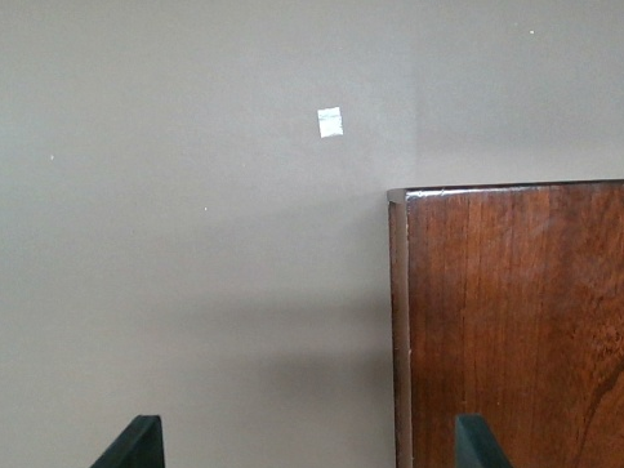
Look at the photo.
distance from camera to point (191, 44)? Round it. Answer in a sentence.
The z-distance from the camera to point (191, 44) is 55 centimetres.
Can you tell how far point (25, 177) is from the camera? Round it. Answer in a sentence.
The camera is separated from point (25, 177) by 58 centimetres.
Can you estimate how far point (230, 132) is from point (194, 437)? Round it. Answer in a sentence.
Between point (194, 437) and point (230, 132), the distance is 36 centimetres.
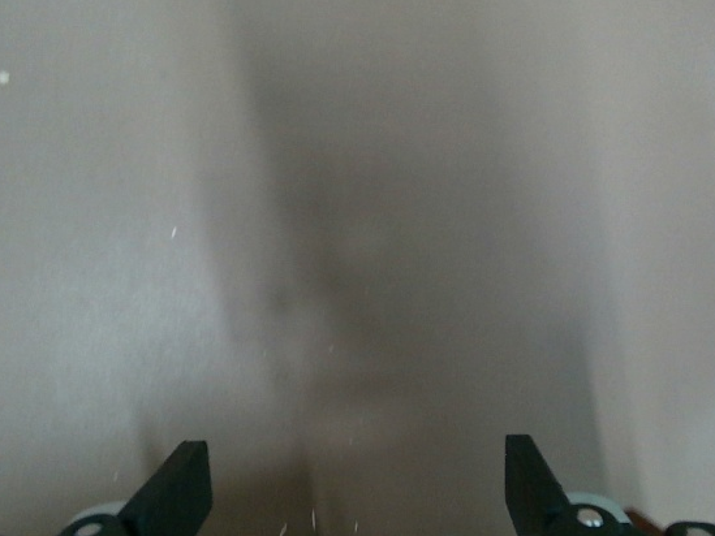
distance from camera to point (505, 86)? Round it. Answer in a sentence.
The z-distance from the camera to point (505, 86) is 30 centimetres.
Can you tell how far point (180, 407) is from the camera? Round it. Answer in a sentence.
The camera is separated from point (180, 407) by 28 centimetres.
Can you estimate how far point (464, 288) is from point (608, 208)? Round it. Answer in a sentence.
Between point (608, 208) and point (464, 288), the distance is 11 centimetres.
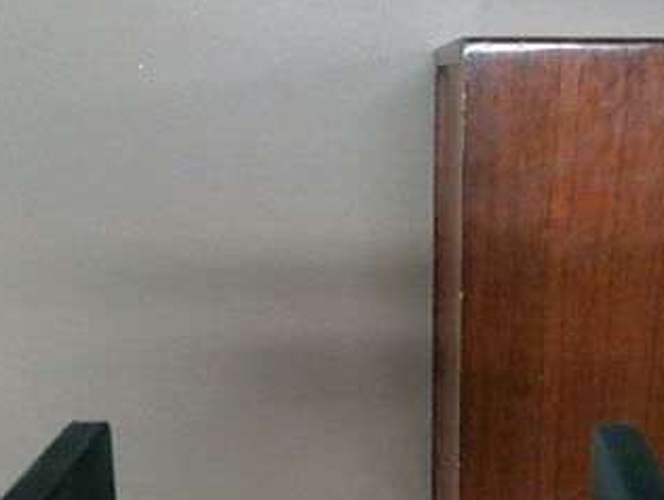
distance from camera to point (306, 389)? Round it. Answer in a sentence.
The z-distance from the camera to point (306, 389) is 60 centimetres.
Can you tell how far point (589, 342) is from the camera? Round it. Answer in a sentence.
The camera is separated from point (589, 342) by 37 centimetres.
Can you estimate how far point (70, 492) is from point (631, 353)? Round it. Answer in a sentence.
Between point (631, 353) and point (70, 492), the distance is 29 centimetres.
